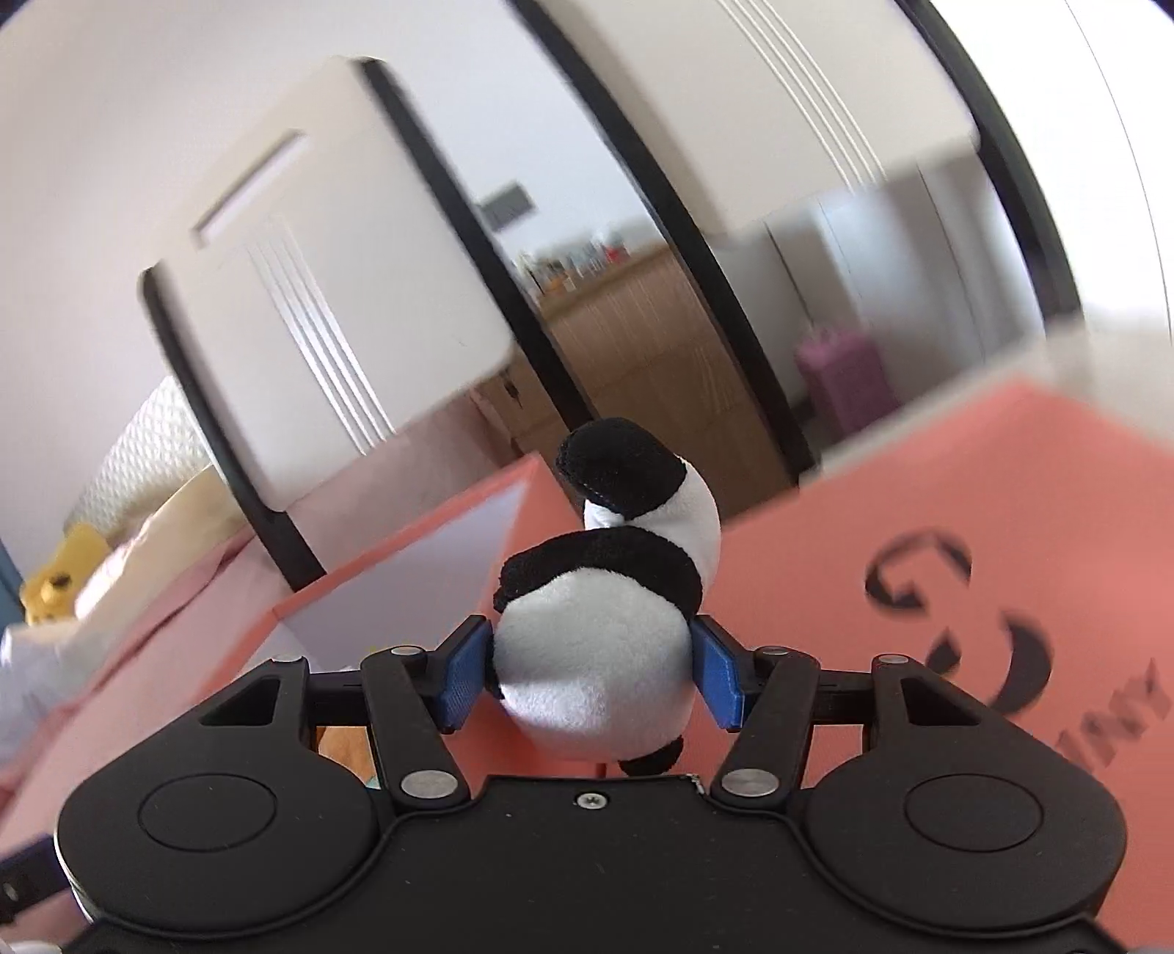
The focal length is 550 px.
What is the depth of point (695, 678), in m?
0.118
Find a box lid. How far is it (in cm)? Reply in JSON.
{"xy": [940, 529], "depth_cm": 20.5}
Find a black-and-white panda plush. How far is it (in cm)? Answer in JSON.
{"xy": [602, 632], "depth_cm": 11.8}
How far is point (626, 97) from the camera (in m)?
0.323
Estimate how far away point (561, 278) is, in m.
1.089
